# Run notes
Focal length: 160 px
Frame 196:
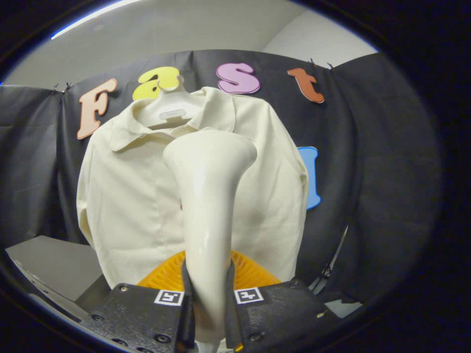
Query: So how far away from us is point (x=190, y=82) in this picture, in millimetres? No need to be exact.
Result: 540 mm
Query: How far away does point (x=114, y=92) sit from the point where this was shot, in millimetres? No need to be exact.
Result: 467 mm
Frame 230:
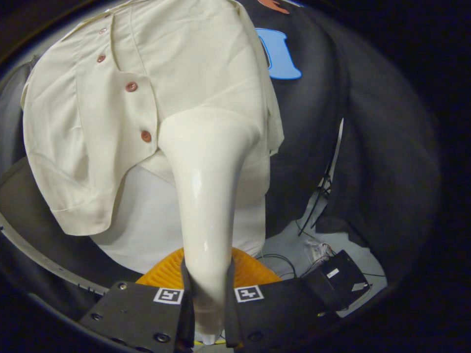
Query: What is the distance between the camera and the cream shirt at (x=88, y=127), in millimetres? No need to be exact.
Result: 119 mm
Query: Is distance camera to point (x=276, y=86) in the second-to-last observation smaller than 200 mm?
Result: No
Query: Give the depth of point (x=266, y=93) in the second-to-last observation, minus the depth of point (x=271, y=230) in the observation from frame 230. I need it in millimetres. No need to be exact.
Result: -483 mm
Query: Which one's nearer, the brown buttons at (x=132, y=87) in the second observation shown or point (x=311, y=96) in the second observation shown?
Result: The brown buttons at (x=132, y=87) in the second observation shown
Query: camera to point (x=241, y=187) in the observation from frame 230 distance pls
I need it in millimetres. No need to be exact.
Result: 203 mm
